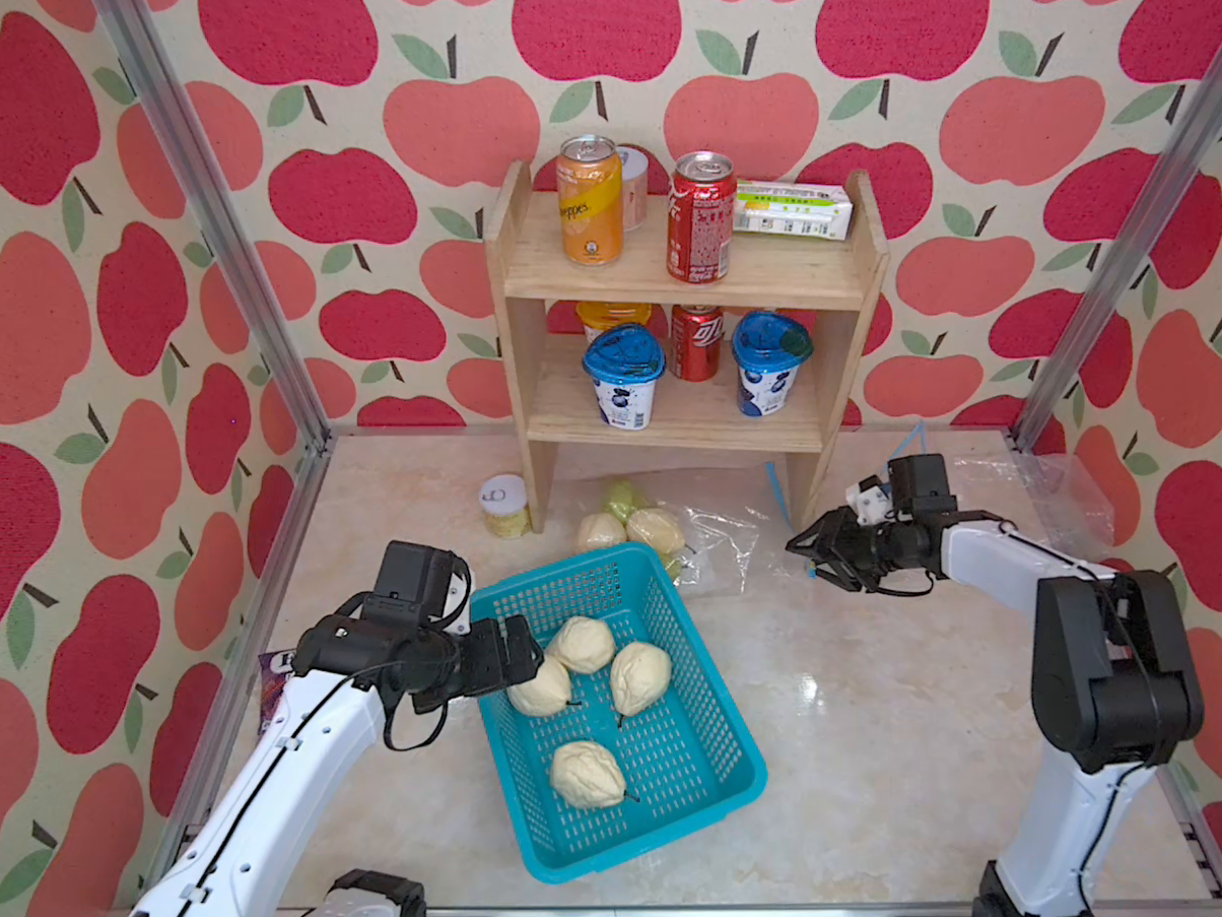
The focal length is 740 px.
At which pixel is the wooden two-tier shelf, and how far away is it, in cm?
(699, 418), 95.5 cm
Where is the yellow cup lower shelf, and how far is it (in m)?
(595, 318), 0.932 m
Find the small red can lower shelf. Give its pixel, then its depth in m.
(694, 333), 0.922 m
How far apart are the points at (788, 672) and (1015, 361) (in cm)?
63.3
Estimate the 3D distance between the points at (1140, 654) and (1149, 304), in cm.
63.1
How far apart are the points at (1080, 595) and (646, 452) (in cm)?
74.3
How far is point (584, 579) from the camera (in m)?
0.958
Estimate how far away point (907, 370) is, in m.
1.184
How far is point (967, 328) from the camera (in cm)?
112.6
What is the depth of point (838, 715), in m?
0.934
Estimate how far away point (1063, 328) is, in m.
1.113
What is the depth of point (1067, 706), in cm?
53.7
